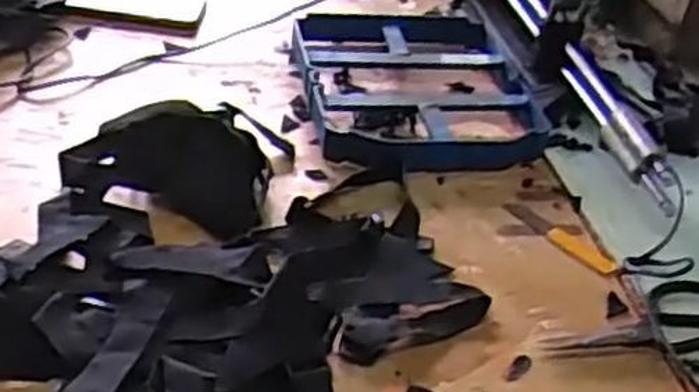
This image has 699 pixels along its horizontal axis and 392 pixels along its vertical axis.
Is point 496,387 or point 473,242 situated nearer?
point 496,387

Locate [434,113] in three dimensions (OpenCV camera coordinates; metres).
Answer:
(0.079, -0.077, 0.858)

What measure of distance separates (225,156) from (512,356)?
276mm

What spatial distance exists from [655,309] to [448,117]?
0.855ft

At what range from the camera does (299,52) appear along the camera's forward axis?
92.7cm

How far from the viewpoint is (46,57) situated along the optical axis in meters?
0.905

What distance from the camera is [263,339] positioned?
23.66 inches

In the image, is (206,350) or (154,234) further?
(154,234)

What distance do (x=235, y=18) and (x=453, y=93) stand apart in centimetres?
26.5

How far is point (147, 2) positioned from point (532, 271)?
0.536 m

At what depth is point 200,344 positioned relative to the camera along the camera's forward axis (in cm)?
60.3

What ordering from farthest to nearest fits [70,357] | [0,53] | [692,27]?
[692,27] → [0,53] → [70,357]

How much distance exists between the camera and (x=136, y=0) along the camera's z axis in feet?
3.304

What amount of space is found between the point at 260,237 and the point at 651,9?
22.71 inches

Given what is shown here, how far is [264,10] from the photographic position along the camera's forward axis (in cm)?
103.4

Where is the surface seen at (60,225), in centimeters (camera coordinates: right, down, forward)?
(-21.8, 2.3, 69.2)

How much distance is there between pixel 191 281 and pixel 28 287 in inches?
4.60

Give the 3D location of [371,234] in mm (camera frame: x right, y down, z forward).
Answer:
(18, 30, 723)

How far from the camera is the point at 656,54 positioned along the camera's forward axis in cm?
101.5

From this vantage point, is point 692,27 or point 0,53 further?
point 692,27

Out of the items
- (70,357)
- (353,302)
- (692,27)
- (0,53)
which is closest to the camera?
(70,357)

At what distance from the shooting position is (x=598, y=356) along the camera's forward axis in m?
0.662

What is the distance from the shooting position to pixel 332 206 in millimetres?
753
